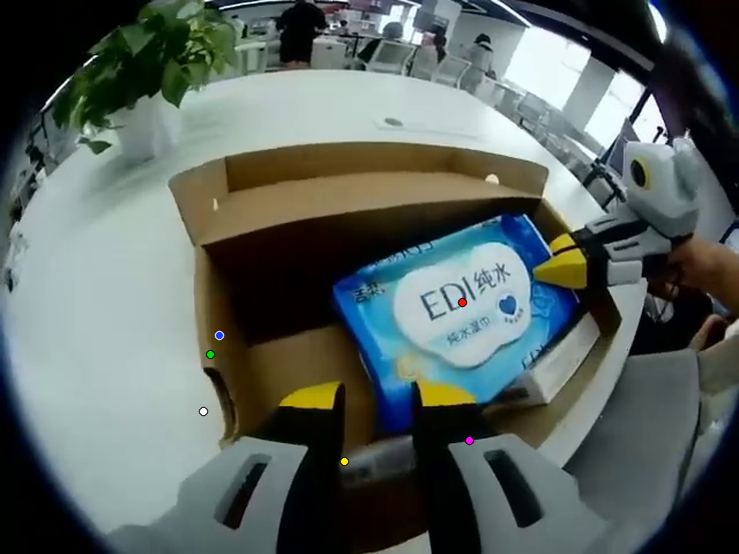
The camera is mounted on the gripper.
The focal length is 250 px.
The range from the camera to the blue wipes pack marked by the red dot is 14.9 centimetres.
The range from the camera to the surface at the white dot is 12.4 centimetres.
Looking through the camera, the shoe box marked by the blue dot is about 9.3 centimetres away.
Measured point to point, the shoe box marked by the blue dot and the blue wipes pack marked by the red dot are 13.9 centimetres apart.
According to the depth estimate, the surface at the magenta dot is 6.2 centimetres from the camera.
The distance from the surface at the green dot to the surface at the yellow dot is 9.5 centimetres.
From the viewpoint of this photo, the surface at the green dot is 7.6 centimetres away.
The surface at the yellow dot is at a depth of 11.0 centimetres.
